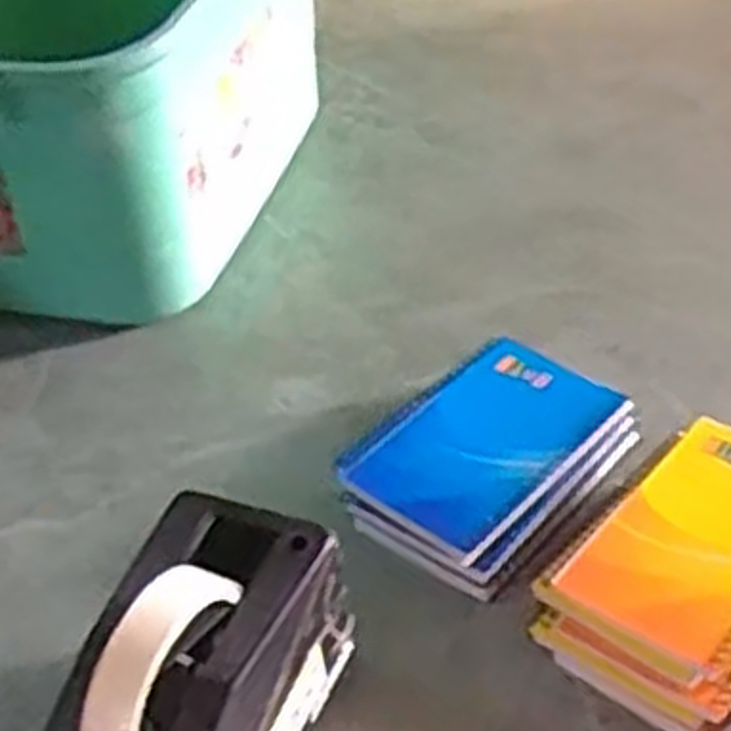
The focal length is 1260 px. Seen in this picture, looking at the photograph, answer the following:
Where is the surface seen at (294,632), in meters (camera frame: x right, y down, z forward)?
(-0.028, 0.107, 0.502)

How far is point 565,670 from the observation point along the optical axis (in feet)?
1.840

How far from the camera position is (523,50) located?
1.061 m

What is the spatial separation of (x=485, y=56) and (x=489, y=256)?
331 millimetres

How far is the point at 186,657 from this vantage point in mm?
474

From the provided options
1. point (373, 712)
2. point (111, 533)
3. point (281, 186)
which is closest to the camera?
point (373, 712)

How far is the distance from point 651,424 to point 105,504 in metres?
0.294

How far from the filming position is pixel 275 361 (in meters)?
0.756

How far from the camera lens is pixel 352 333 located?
76.3cm

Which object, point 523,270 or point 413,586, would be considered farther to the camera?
point 523,270

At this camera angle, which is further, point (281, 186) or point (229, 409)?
point (281, 186)

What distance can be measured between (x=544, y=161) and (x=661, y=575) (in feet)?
1.184

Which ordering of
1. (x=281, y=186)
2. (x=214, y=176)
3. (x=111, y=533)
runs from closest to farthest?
(x=111, y=533), (x=214, y=176), (x=281, y=186)

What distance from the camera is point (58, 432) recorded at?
2.396 ft

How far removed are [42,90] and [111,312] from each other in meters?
0.166

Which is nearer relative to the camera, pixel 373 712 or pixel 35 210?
pixel 373 712

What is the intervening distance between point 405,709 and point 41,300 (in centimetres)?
39.9

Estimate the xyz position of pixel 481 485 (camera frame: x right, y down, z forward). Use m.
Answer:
(0.058, 0.060, 0.627)

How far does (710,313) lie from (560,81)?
1.066 feet

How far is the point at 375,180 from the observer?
902mm

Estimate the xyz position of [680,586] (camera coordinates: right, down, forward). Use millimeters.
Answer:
(140, 99, 564)

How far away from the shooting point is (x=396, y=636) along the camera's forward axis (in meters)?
0.580

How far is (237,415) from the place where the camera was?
0.720m
